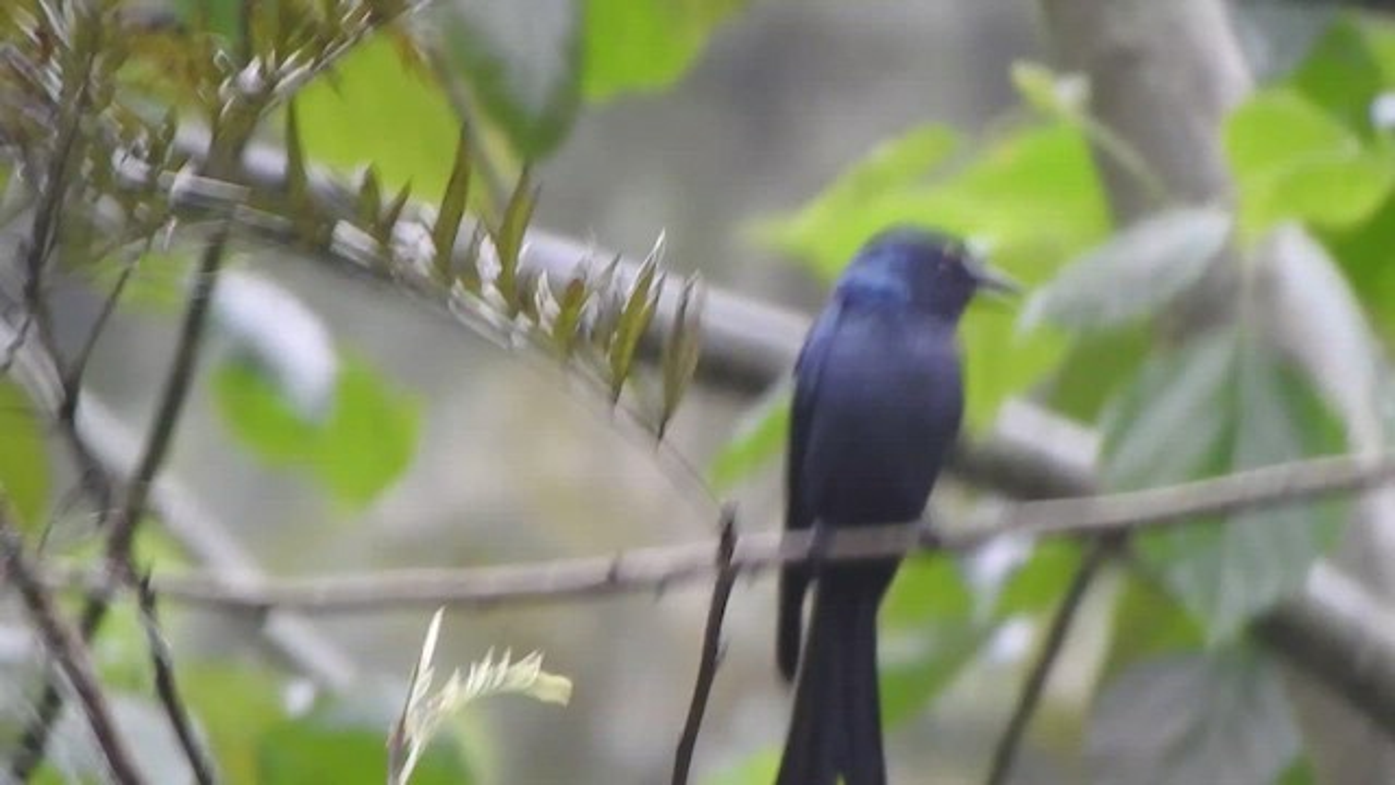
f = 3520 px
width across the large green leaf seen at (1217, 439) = 7 cm
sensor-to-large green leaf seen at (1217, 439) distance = 109 cm
